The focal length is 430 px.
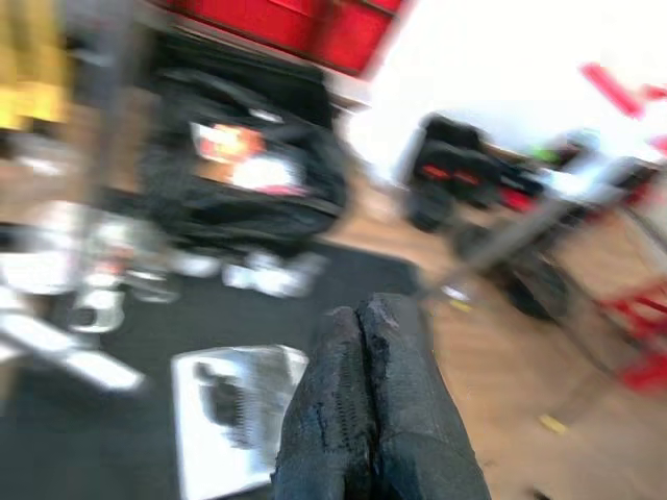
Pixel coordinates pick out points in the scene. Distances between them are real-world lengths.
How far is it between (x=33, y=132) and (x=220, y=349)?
26.49 inches

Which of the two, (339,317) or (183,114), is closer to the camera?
(339,317)

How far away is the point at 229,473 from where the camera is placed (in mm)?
783

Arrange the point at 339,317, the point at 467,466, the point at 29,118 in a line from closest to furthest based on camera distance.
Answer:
1. the point at 467,466
2. the point at 339,317
3. the point at 29,118

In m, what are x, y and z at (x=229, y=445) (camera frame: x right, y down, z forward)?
(-0.225, 0.384, 0.809)

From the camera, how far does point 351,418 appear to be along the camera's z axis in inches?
2.52

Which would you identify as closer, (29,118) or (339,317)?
(339,317)

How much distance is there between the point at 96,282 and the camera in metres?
0.85

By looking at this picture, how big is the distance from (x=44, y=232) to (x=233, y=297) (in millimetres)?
403

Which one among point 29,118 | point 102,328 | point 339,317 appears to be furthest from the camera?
point 29,118

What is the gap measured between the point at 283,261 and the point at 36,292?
51.1cm

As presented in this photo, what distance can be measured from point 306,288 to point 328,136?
38.9cm

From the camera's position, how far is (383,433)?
6.1 centimetres

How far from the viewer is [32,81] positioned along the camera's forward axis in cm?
102.1

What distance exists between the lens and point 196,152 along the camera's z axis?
2.921 ft

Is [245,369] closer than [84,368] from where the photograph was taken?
No

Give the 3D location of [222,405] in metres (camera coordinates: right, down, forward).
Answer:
(-0.239, 0.308, 0.812)

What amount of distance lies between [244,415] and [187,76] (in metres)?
0.76

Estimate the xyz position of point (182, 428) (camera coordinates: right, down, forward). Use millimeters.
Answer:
(-307, 342, 785)

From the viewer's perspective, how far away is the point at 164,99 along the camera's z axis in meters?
0.91

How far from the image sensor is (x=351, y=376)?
71mm

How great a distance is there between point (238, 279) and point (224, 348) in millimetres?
169

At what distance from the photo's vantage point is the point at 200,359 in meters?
0.86
